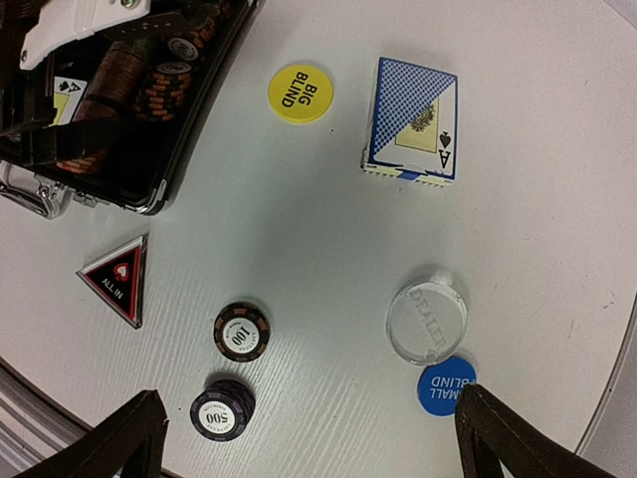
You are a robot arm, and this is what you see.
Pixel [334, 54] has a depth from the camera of 253 millimeters.
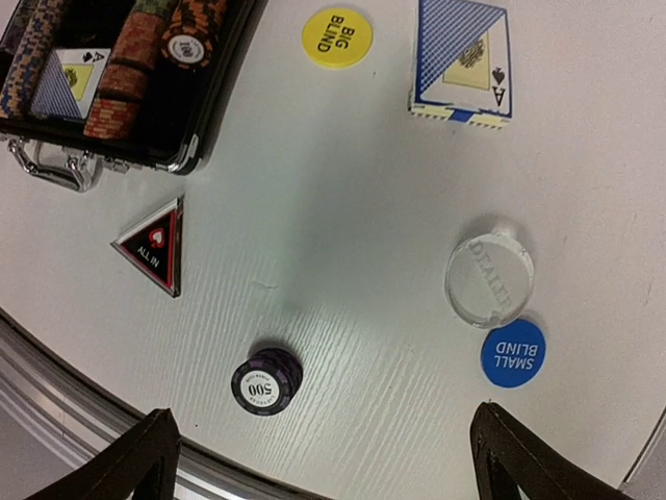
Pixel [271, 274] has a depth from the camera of 238 millimeters.
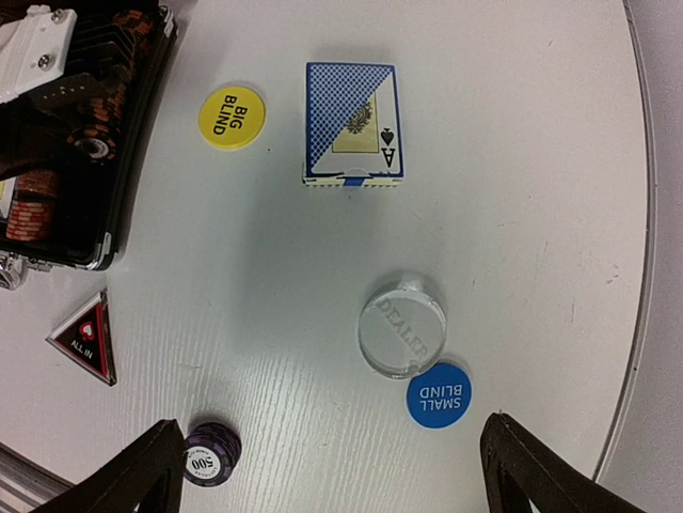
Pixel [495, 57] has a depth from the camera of 274 millimeters.
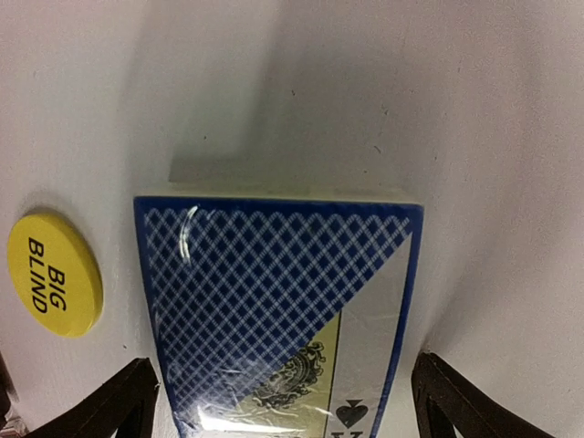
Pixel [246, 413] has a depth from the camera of 78 millimeters.
